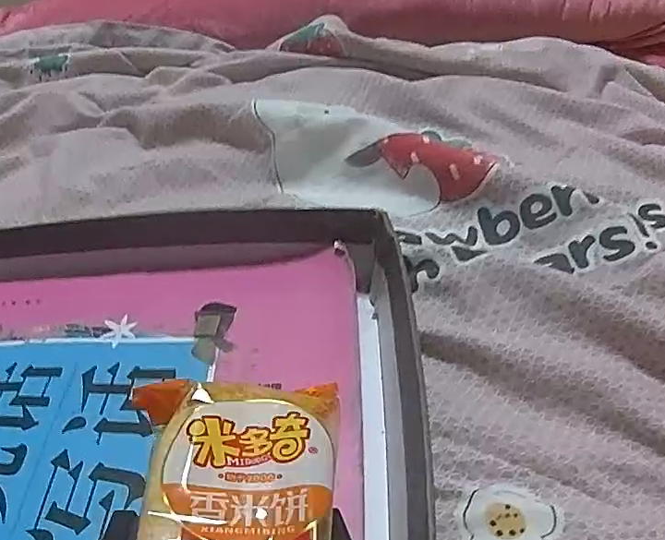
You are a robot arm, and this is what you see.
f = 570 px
In camera coordinates, point (289,40) has a depth of 47.9 cm.
Seen from the camera, point (478,311) lies at a depth of 23.4 cm.
The camera sees point (335,337) at a depth of 22.5 cm.
In this photo, of point (563,539) and point (258,120), the one closer to the camera is point (563,539).
Measured from the camera, point (108,143) sits behind point (256,376) by 16.6 cm.
